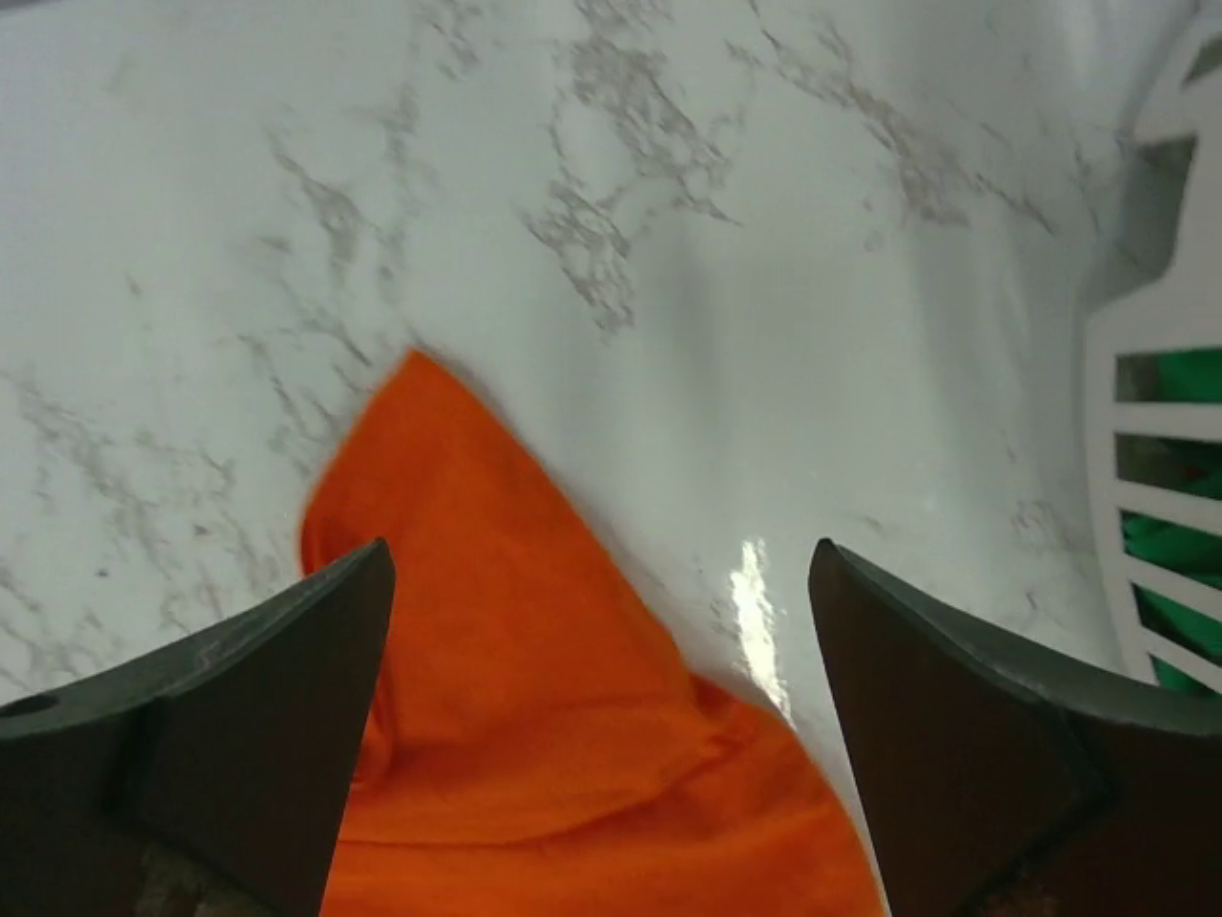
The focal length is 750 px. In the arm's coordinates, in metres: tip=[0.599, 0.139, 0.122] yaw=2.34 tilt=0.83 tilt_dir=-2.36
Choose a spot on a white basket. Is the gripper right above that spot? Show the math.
White basket: at (1169, 316)
Spot straight below the gripper: (606, 515)
Error right in the image ≈ 0.143 m
Error up in the image ≈ 0.054 m
Image right, in the arm's axes = (cos(yaw), sin(yaw)) = (cos(2.34), sin(2.34)) = (-0.696, 0.718)
Image up, in the arm's axes = (-sin(yaw), cos(yaw)) = (-0.718, -0.696)
Move = error right * image right + error up * image up = 0.143 * (-0.696, 0.718) + 0.054 * (-0.718, -0.696) = (-0.138, 0.065) m
Target = tip + move = (0.599, 0.139) + (-0.138, 0.065) = (0.461, 0.204) m
Length of the move = sqrt((-0.138)^2 + 0.065^2) = 0.153 m
Lined up (within 0.02 m)? 0.153 >= 0.02, so no
